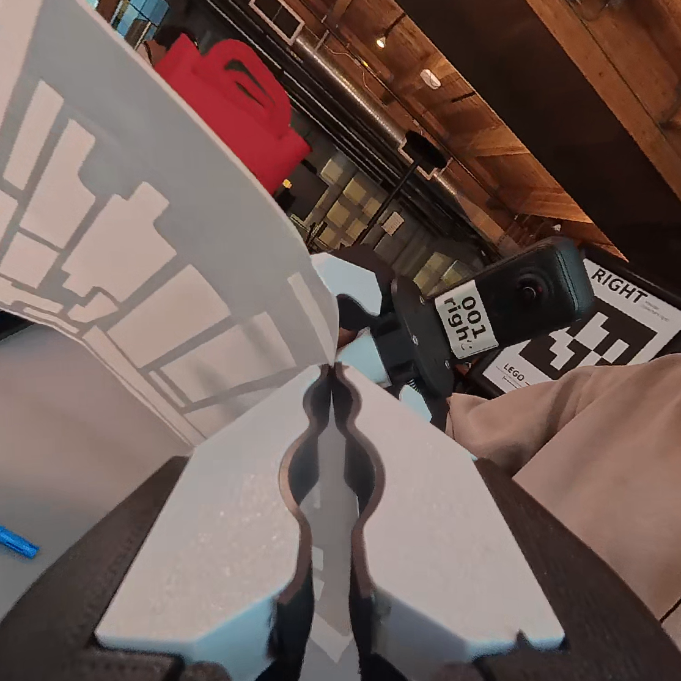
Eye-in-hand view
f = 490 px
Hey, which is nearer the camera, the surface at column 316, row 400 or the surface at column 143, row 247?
surface at column 316, row 400
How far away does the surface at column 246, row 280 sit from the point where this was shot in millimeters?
147
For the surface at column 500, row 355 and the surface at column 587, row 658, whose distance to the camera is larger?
surface at column 500, row 355
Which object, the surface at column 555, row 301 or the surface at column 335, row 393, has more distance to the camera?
surface at column 555, row 301
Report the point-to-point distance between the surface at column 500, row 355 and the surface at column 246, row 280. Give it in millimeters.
837
